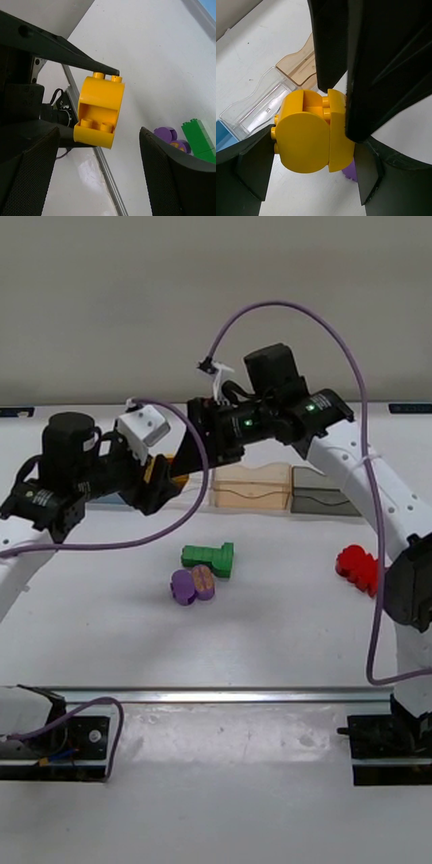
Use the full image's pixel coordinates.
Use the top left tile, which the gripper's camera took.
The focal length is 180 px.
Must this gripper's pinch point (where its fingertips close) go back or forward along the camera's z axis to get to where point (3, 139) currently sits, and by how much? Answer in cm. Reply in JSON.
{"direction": "back", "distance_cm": 2.2}

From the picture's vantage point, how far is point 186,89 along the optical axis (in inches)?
14.73

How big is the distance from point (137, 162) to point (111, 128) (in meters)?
0.333

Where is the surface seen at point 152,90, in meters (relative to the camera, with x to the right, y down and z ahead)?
(0.107, -0.042, 0.426)

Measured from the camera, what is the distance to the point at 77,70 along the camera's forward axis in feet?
2.036

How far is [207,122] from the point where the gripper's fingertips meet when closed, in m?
0.281

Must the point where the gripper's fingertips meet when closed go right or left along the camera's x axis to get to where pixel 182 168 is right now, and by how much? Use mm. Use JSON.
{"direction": "right", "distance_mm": 35}

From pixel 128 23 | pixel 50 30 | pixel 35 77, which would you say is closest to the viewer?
pixel 35 77

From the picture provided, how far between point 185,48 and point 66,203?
23.88 inches

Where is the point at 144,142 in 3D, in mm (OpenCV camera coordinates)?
(26, 25, 127)

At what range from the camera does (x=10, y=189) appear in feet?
0.238

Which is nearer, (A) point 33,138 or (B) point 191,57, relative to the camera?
(A) point 33,138

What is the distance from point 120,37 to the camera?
0.502 metres

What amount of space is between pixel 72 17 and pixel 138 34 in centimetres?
33.5

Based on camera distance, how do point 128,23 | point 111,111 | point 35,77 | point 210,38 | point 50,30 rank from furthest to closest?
point 50,30
point 128,23
point 210,38
point 35,77
point 111,111

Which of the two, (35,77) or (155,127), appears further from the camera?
(155,127)

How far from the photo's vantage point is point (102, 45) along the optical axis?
547mm

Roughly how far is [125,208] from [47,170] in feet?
1.360

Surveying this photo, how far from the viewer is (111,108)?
0.430ft

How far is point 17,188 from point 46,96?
701 mm

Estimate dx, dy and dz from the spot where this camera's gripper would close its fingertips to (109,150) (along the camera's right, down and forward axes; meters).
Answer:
(0.010, 0.101, 0.353)

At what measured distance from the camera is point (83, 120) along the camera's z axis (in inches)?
5.43

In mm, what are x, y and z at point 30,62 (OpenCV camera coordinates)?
(-78, -46, 177)

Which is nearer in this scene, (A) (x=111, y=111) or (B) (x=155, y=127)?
(A) (x=111, y=111)

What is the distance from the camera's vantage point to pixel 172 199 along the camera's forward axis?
7.4 centimetres

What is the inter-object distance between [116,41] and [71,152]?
39.1 centimetres

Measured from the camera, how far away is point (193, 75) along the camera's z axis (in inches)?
14.43
